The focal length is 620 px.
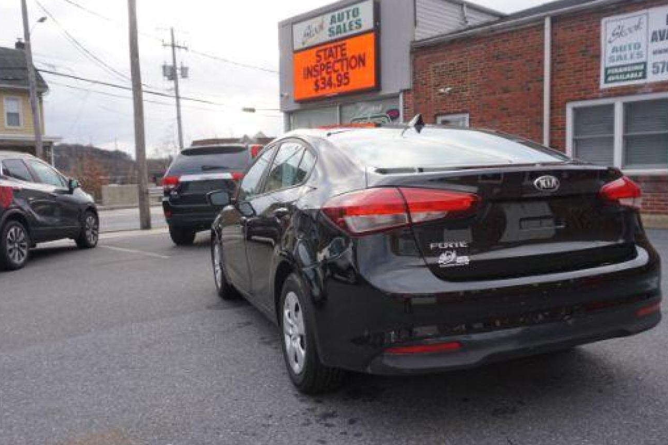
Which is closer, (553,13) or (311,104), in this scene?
(553,13)

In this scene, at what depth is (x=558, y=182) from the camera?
3.00 m

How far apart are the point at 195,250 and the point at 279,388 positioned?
6.80m

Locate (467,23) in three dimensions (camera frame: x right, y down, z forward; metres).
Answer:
(3.77, -5.65, 17.63)

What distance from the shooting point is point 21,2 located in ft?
78.7

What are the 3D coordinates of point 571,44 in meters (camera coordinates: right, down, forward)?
(4.44, -3.33, 11.55)

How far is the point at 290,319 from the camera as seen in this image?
143 inches

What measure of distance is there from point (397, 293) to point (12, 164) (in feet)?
26.0

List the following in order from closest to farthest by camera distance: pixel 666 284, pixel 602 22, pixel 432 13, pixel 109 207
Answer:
pixel 666 284, pixel 602 22, pixel 432 13, pixel 109 207

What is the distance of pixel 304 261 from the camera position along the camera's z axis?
329 cm

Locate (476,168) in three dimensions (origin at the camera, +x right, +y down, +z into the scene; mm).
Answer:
(695, -263, 3022)

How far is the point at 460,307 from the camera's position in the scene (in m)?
2.74

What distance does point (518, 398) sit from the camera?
328 cm

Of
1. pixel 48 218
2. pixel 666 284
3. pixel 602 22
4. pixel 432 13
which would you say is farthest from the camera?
pixel 432 13

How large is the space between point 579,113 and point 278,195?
943cm

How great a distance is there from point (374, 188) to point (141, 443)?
64.5 inches

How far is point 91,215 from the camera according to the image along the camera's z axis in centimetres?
1090

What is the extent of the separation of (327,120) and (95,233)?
8.85 metres

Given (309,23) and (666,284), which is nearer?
(666,284)

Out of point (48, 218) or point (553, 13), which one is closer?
point (48, 218)

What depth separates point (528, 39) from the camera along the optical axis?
12.2 m

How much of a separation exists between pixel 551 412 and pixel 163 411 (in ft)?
6.66

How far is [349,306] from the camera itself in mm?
2892
